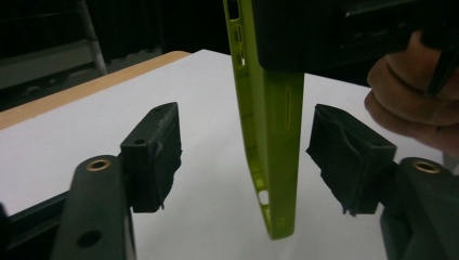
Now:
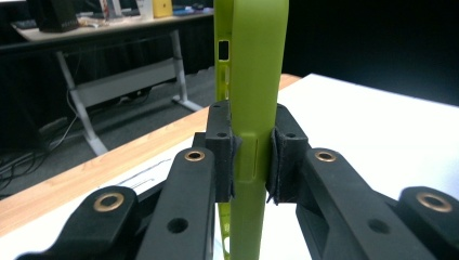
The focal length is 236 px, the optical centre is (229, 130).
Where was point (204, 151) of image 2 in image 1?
on the gripper
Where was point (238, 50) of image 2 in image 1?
moved
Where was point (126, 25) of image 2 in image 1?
out of view
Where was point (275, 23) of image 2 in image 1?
moved
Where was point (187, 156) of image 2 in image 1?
on the gripper
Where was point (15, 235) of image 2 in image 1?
out of view
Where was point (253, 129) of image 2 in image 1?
moved
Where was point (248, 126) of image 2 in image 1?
moved
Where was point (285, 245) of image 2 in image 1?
out of view
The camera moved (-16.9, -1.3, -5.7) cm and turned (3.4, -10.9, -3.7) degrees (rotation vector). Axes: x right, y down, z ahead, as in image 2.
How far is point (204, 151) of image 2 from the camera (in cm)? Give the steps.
Same point in image 1: it moves with the camera, so can't triangulate
Estimated depth: about 7.9 cm
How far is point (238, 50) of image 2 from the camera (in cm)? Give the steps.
Same point in image 1: it moved, so can't triangulate
Estimated depth: about 7.6 cm
